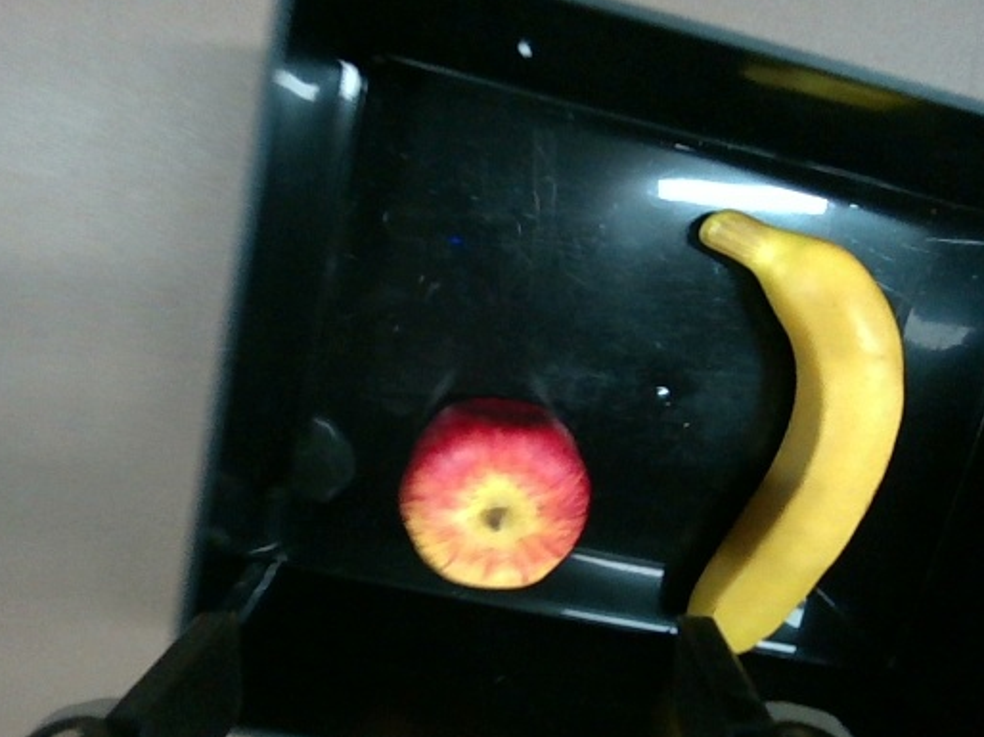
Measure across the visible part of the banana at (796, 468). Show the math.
Physical size ≈ 15.2 cm
Opposite edges: (792, 609), (803, 236)
Size in the image = √((803 − 792)² + (609 − 236)²) = 373 px
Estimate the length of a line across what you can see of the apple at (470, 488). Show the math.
Physical size ≈ 6.7 cm
Opposite edges: (404, 478), (587, 508)
Size in the image = √((587 − 404)² + (508 − 478)²) = 185 px
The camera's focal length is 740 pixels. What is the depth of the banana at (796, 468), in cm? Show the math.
Depth = focal length × physical size / size in the image = 740 × 15.2 / 373 = 30.2 cm
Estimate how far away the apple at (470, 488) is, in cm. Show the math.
Depth = focal length × physical size / size in the image = 740 × 6.7 / 185 = 26.8 cm
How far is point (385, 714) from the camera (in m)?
0.27
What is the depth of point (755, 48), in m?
0.20
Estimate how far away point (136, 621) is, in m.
0.33
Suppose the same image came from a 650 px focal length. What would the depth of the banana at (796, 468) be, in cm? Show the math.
Depth = focal length × physical size / size in the image = 650 × 15.2 / 373 = 26.5 cm
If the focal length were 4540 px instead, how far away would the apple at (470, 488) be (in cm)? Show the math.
Depth = focal length × physical size / size in the image = 4540 × 6.7 / 185 = 164.4 cm
